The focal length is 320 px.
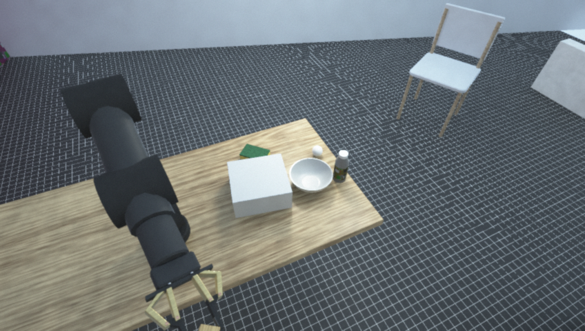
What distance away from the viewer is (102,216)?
1.031m

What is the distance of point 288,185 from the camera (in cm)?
102.0

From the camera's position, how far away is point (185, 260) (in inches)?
19.30

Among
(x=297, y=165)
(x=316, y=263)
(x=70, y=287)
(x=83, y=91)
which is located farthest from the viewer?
(x=316, y=263)

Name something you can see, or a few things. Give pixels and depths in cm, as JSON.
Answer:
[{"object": "bowl", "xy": [311, 174], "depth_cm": 115.8}, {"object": "box", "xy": [259, 185], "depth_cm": 101.9}, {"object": "bottle", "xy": [341, 167], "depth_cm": 107.9}, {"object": "sponge", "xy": [253, 152], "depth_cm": 120.6}]

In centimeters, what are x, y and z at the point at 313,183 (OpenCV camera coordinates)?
(7.4, 6.5, 113.0)

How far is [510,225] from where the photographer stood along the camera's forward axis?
2075mm

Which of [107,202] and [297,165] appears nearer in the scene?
[107,202]

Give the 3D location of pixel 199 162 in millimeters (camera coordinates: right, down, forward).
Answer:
(-351, -12, 1201)

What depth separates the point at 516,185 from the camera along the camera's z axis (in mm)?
2304

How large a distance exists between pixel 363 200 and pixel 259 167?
14.52 inches

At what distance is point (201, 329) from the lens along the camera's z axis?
1.447 ft

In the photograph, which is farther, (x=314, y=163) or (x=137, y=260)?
(x=314, y=163)

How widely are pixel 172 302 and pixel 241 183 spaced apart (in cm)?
59.0

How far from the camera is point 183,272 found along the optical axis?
479 millimetres

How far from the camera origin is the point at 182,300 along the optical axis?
853 millimetres

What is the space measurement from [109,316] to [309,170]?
2.406 ft

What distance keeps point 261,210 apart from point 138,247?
1.260 feet
